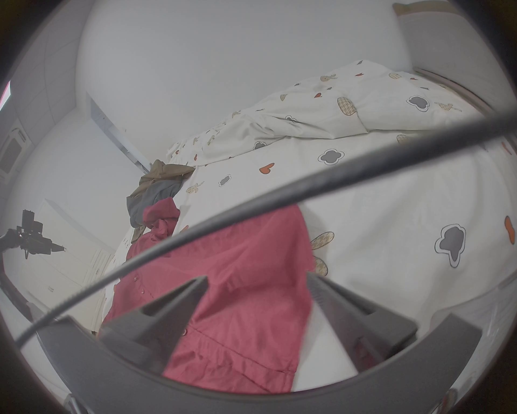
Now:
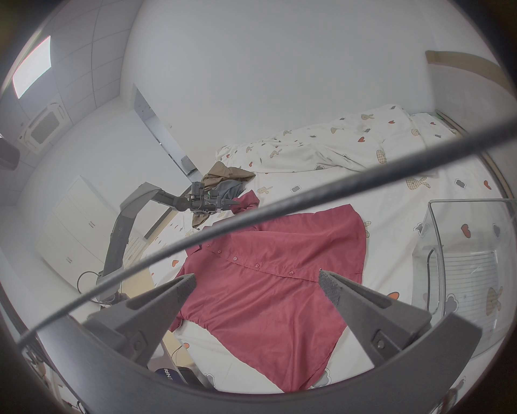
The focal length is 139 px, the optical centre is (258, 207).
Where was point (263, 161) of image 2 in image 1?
[204, 151]
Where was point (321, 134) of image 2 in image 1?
[269, 105]
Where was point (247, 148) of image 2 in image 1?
[194, 140]
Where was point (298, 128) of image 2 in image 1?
[249, 107]
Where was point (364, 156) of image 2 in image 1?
[319, 112]
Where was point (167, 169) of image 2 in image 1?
[133, 176]
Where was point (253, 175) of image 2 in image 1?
[192, 170]
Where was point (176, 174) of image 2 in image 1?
hidden
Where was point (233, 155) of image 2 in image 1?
[181, 150]
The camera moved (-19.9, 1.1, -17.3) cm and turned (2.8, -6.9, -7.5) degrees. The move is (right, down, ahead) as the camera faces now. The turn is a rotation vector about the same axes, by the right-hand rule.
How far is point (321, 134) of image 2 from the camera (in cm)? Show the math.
Same point in image 1: (269, 105)
Lens distortion: too large to triangulate
Depth by eye ≈ 74.0 cm
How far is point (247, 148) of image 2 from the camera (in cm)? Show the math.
Same point in image 1: (194, 140)
Lens distortion: too large to triangulate
Depth by eye ≈ 116.7 cm
